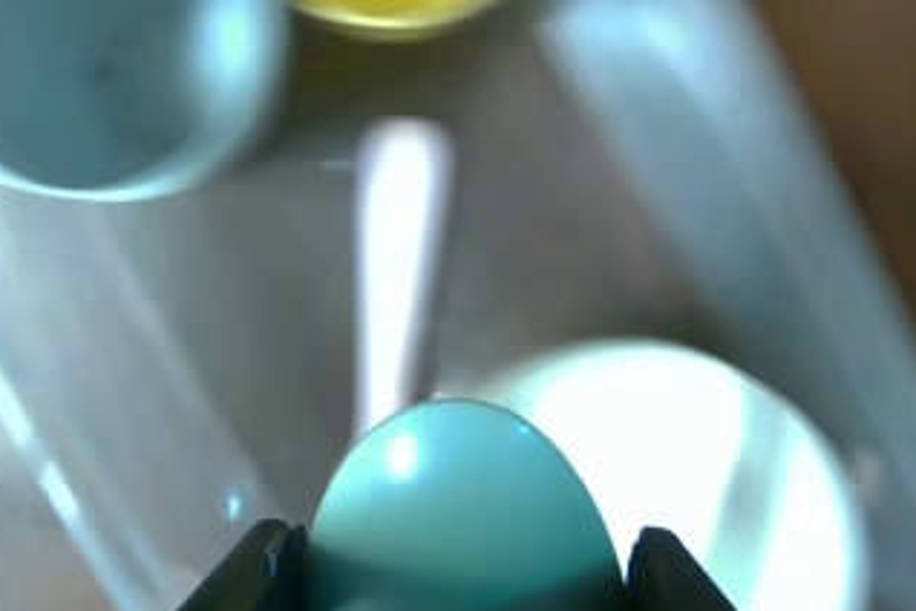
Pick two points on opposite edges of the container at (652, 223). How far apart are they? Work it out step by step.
True size: about 28.1 cm
Opposite edges: (67, 521), (811, 128)
Size in the image = sqrt((811 - 67)^2 + (521 - 128)^2) = 841 px
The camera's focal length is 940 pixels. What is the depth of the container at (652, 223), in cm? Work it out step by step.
Distance from the camera = focal length * true size / size in the image = 940 * 28.1 / 841 = 31.4 cm
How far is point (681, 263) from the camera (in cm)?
31.5
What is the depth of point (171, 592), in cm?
31.0
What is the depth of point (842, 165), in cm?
31.9
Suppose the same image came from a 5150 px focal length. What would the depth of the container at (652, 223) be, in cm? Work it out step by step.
Distance from the camera = focal length * true size / size in the image = 5150 * 28.1 / 841 = 172.1 cm
